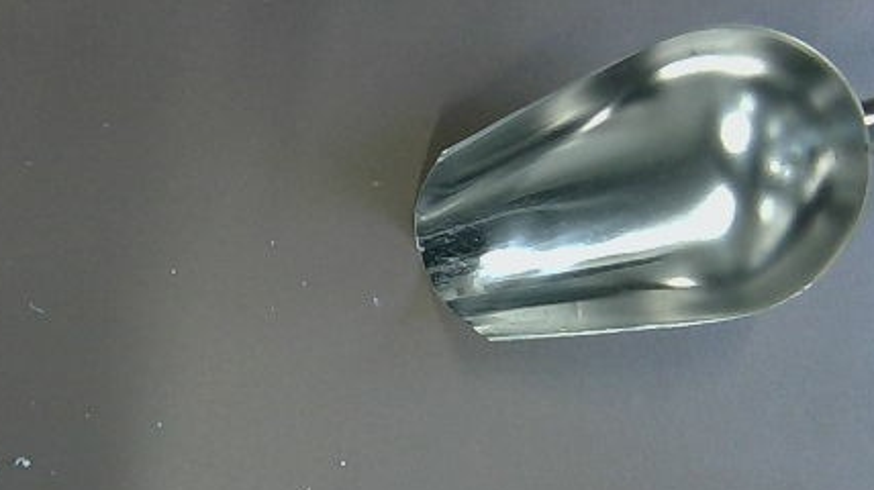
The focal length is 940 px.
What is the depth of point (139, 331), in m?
0.347
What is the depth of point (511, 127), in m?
0.325
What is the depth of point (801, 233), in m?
0.321
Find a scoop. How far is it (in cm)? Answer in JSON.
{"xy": [636, 186], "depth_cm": 32.6}
